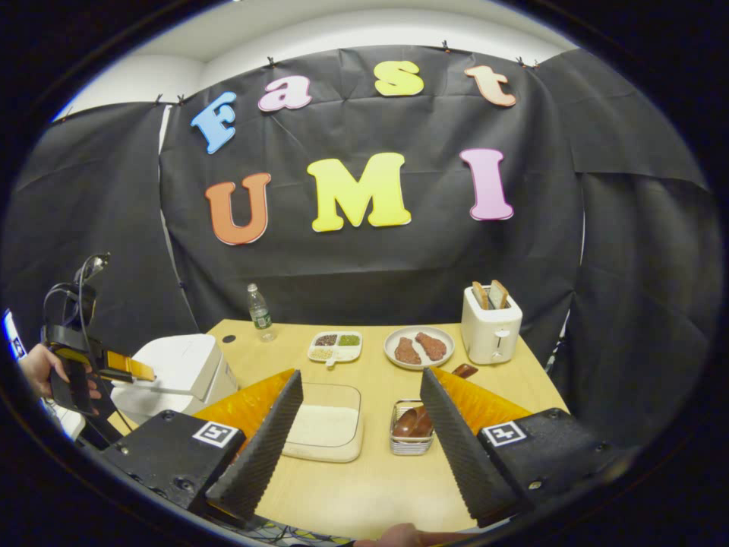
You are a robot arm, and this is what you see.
the rice tray at <326, 429> depth (cm) = 37.9
lens-to-point at <247, 163> distance (cm) = 83.0
the point at <159, 292> depth from viewpoint (cm) = 79.6
depth margin the point at <357, 353> over the point at <218, 425> (cm) = 61.1
proximity winner the point at <203, 325> vs the point at <294, 347> = point at <294, 347>
